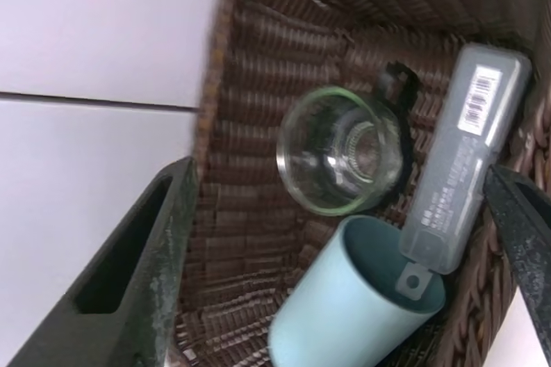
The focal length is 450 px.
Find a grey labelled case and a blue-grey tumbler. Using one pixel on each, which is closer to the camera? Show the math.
Grey labelled case: at (463, 153), depth ≈ 20.7 cm
Blue-grey tumbler: at (324, 327), depth ≈ 23.8 cm
Comparison: 20.7 < 23.8
Answer: grey labelled case
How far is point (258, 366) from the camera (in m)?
0.315
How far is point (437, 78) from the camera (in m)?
0.278
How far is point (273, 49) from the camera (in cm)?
28.2
